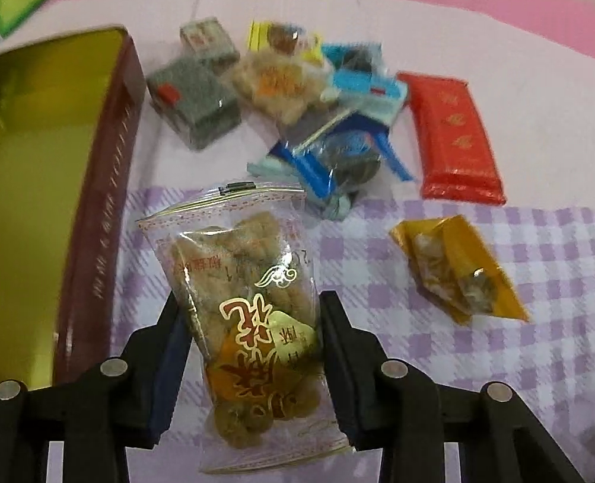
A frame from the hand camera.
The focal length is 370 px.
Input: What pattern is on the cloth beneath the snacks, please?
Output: Purple and white checks
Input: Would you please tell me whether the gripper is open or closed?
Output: The gripper is open, with its two fingers apart.
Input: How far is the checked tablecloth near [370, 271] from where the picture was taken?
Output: 8 inches
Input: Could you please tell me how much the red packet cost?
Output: Can't tell from the photo
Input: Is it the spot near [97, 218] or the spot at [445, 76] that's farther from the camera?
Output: the spot at [445, 76]
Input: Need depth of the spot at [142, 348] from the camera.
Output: 3 inches
